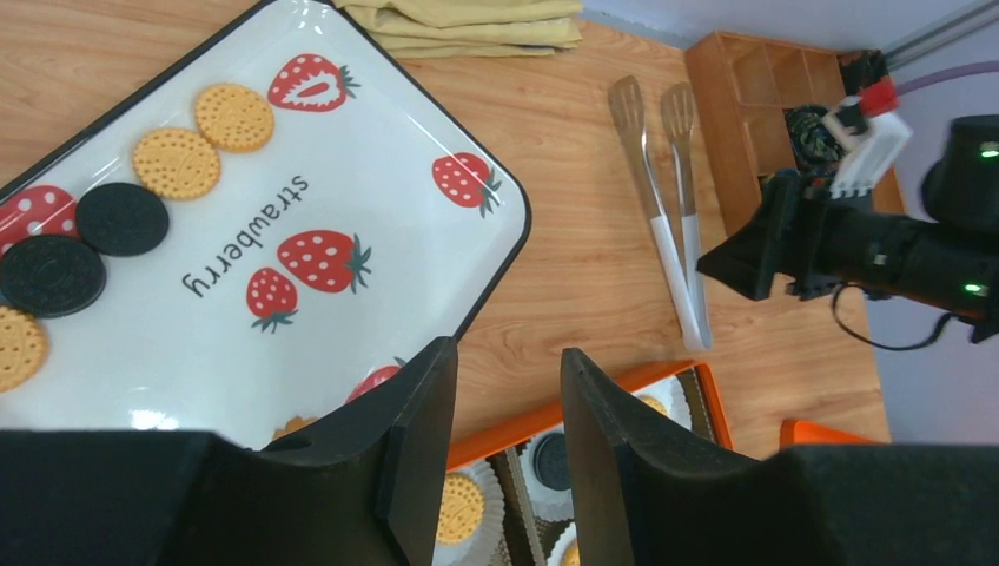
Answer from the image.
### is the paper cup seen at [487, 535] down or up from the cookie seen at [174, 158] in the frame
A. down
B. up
A

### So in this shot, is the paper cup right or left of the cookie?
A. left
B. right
B

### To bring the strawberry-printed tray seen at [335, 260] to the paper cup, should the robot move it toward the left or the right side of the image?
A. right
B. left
A

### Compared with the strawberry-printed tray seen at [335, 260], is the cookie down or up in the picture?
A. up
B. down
A

